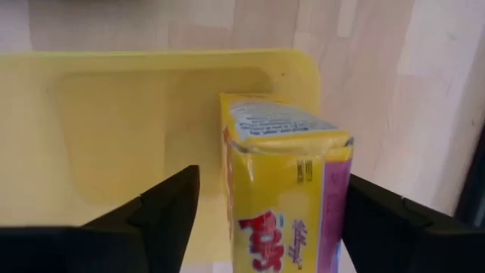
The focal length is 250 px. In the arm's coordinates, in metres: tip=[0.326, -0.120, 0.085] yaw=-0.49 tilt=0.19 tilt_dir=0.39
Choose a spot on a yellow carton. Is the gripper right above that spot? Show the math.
Yellow carton: at (286, 152)
Spot straight below the gripper: (264, 176)
Error right in the image: about 0.000 m
Error up in the image: about 0.019 m
Image right, in the arm's axes = (cos(yaw), sin(yaw)) = (cos(-0.49), sin(-0.49)) = (0.882, -0.471)
Image up, in the arm's axes = (-sin(yaw), cos(yaw)) = (0.471, 0.882)
Move = error right * image right + error up * image up = 0.000 * (0.882, -0.471) + 0.019 * (0.471, 0.882) = (0.009, 0.017) m
Target = tip + move = (0.326, -0.120) + (0.009, 0.017) = (0.335, -0.103) m
Distance to move = sqrt(0.009^2 + 0.017^2) = 0.019 m
Lined up (within 0.02 m)? 0.019 < 0.02, so yes
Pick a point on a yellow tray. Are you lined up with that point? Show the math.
Yellow tray: at (110, 114)
Spot straight below the gripper: (264, 176)
Error right in the image: about -0.102 m
Error up in the image: about 0.016 m
Image right, in the arm's axes = (cos(yaw), sin(yaw)) = (cos(-0.49), sin(-0.49)) = (0.882, -0.471)
Image up, in the arm's axes = (-sin(yaw), cos(yaw)) = (0.471, 0.882)
Move = error right * image right + error up * image up = -0.102 * (0.882, -0.471) + 0.016 * (0.471, 0.882) = (-0.082, 0.062) m
Target = tip + move = (0.326, -0.120) + (-0.082, 0.062) = (0.244, -0.058) m
Distance to move = sqrt((-0.082)^2 + 0.062^2) = 0.103 m
Lined up (within 0.02 m)? 0.103 >= 0.02, so no
